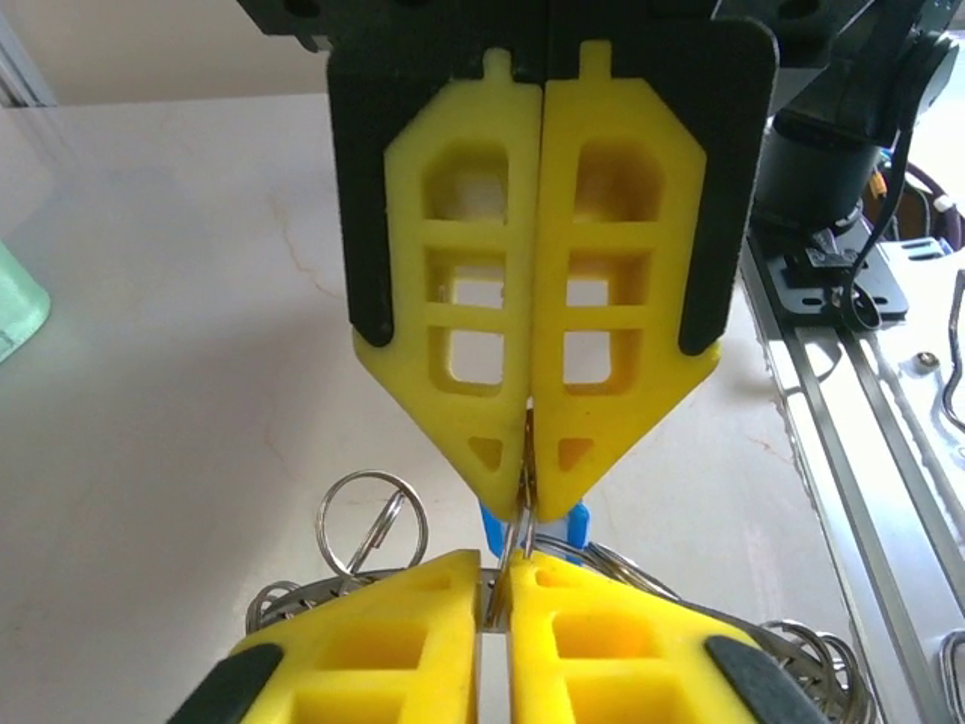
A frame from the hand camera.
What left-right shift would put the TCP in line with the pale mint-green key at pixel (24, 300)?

About 29 cm left.

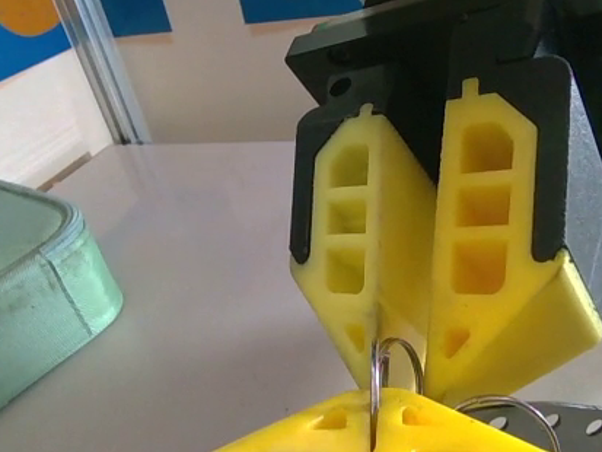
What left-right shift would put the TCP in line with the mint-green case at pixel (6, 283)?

About 24 cm left.

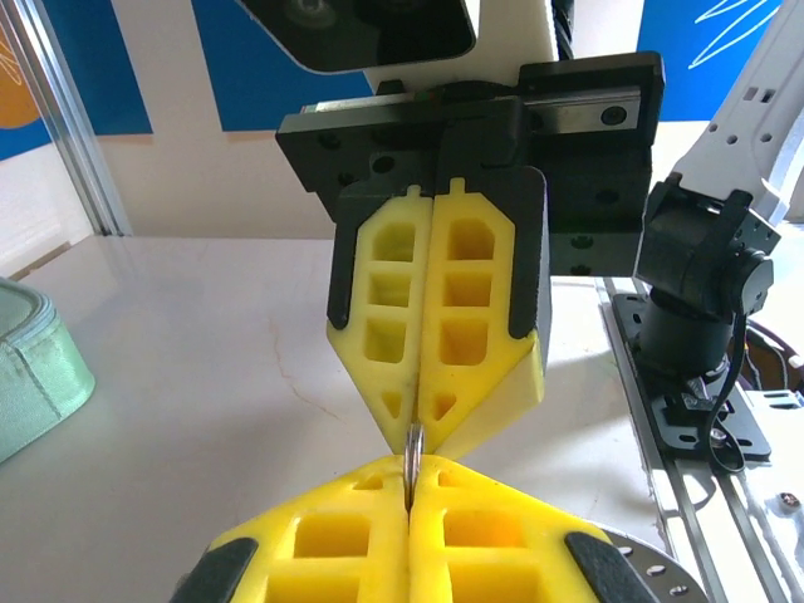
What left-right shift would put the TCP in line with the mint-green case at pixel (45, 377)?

About 28 cm left.

